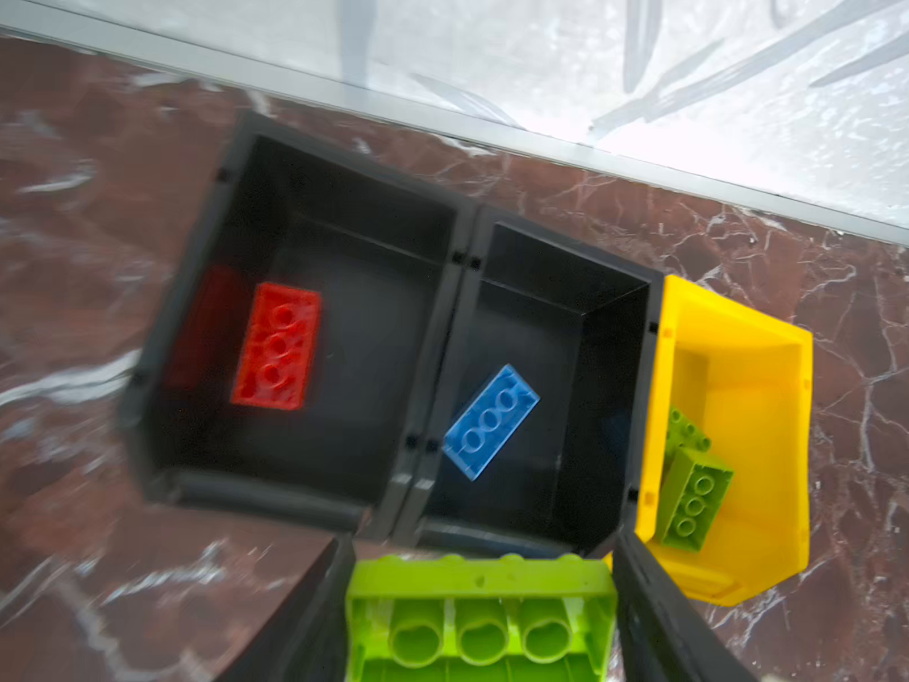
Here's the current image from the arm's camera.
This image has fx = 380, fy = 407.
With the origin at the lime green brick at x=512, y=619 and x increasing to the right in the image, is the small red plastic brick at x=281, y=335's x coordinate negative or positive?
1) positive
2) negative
2
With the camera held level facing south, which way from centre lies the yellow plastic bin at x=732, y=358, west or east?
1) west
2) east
1
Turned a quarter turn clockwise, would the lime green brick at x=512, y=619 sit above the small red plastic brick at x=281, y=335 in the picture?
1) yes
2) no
2
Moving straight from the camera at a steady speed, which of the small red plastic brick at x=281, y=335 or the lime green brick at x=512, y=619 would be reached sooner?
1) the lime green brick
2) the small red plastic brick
1
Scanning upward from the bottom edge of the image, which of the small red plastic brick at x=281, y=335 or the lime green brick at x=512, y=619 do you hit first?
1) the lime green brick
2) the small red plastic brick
1
